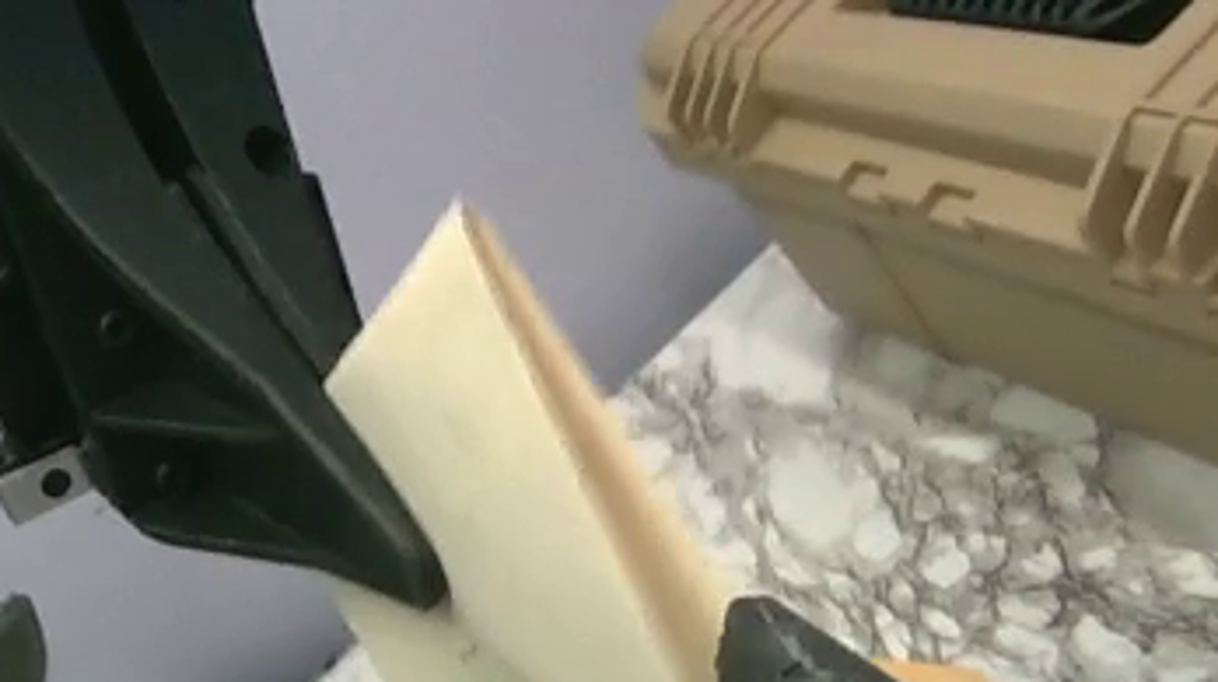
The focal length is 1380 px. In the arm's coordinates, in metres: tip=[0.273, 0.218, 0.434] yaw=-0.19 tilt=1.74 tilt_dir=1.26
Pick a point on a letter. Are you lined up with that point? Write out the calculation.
Letter: at (533, 512)
Where the gripper would land if lowered straight down: below the picture
Gap right in the picture: about 0.011 m
Gap up in the picture: about 0.026 m
Picture right, in the arm's axes = (cos(yaw), sin(yaw)) = (cos(-0.19), sin(-0.19)) = (0.982, -0.189)
Picture up, in the arm's axes = (-sin(yaw), cos(yaw)) = (0.189, 0.982)
Move = gap right * picture right + gap up * picture up = 0.011 * (0.982, -0.189) + 0.026 * (0.189, 0.982) = (0.016, 0.023) m
New position = tip + move = (0.273, 0.218) + (0.016, 0.023) = (0.289, 0.241) m
Length of the move = sqrt(0.016^2 + 0.023^2) = 0.028 m
Lined up (within 0.02 m)? 0.028 >= 0.02, so no
